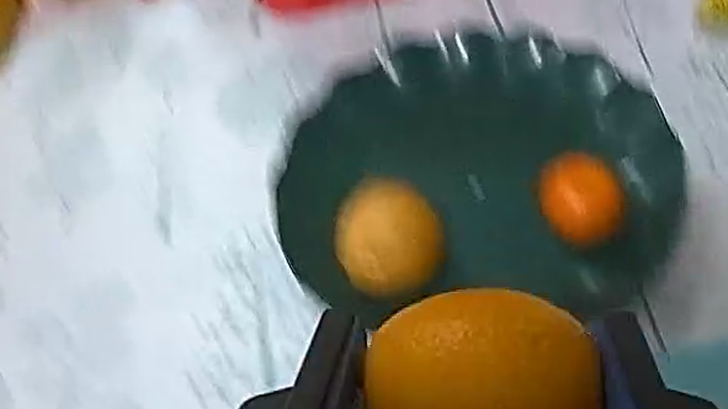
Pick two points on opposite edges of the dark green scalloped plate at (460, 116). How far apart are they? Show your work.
Actual size ≈ 24.1 cm
Opposite edges: (276, 184), (684, 168)
Size in pixels = √((684 - 276)² + (184 - 168)²) = 408 px
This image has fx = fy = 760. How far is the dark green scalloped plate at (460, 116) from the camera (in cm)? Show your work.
Distance = focal length · actual size / size in pixels = 760 · 24.1 / 408 = 44.9 cm
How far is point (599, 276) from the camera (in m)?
0.405
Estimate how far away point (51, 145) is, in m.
0.509
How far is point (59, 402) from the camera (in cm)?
37.8
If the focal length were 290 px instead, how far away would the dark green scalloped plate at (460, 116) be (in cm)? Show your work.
Distance = focal length · actual size / size in pixels = 290 · 24.1 / 408 = 17.1 cm
